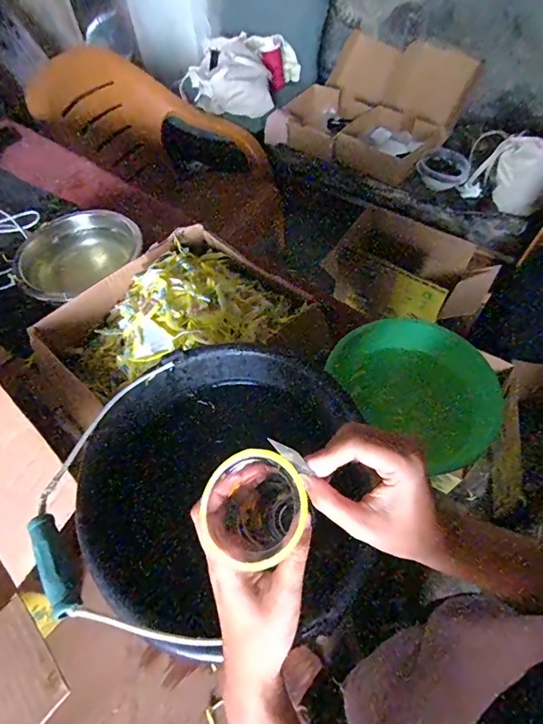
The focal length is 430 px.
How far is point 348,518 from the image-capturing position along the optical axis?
0.902 ft

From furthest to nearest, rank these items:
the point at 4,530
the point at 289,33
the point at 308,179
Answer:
the point at 289,33 → the point at 308,179 → the point at 4,530

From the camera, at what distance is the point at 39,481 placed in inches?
17.60

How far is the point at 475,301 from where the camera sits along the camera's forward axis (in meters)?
1.356

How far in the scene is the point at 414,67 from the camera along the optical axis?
158.7cm

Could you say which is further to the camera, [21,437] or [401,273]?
[401,273]

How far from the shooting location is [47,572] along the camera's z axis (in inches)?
12.24

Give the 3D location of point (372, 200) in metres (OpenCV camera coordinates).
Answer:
(0.341, -0.545, 1.445)

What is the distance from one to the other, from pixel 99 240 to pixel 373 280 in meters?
0.806

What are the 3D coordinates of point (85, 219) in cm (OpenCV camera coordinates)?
(-34.8, -26.8, 80.2)

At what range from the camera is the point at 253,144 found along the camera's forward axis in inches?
60.18

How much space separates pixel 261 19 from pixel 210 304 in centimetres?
194.6

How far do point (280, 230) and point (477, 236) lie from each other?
68.1cm

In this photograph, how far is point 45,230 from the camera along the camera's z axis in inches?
31.24

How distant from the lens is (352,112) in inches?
64.98

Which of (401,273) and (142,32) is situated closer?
(401,273)

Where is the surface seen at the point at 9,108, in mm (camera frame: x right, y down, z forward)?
(-762, -736, 1241)

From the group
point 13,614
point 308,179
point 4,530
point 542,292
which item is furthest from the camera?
point 308,179

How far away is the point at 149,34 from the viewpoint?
2.172m

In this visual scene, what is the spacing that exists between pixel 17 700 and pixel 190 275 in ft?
1.678

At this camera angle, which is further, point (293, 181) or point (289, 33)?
point (289, 33)

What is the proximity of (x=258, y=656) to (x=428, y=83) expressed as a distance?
1851mm

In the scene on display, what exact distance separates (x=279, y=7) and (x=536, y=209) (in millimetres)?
1394
